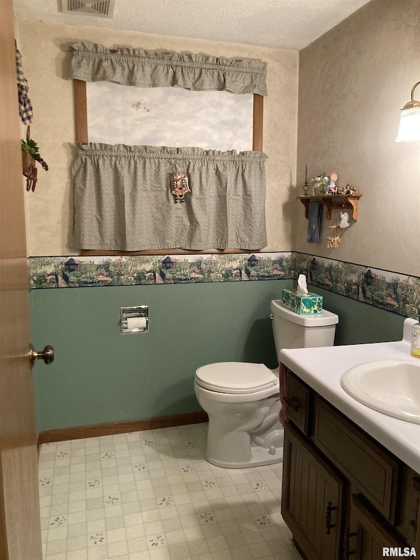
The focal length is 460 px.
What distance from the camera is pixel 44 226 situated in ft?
8.59

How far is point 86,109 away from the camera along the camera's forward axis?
101 inches

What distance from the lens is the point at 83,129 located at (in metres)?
2.58

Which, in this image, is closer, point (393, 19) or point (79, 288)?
point (393, 19)

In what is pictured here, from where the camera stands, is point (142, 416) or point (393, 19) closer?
point (393, 19)

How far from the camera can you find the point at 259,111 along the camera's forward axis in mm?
2848

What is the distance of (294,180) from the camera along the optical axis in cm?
299

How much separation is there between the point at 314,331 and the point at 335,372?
853 millimetres

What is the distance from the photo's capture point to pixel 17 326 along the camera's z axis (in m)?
1.13

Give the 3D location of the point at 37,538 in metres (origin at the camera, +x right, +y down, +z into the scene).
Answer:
(-0.52, 0.77, 1.37)

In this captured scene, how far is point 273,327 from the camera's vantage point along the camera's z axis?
2.78 meters

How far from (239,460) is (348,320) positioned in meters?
0.96

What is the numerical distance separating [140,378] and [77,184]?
1.23 m

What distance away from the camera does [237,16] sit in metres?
2.39

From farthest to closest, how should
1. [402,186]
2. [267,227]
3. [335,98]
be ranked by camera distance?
1. [267,227]
2. [335,98]
3. [402,186]

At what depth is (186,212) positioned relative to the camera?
9.14ft

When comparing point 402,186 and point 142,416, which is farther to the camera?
point 142,416

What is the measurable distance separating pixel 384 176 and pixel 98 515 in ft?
6.75

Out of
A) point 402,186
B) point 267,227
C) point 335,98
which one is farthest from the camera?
point 267,227

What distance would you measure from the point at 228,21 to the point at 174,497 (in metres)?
2.48

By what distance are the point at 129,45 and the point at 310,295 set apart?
1.74 metres

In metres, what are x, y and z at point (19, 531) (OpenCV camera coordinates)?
(-0.45, 0.59, 1.08)

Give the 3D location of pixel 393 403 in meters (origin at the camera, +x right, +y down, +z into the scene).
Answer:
(0.63, 0.42, 1.58)
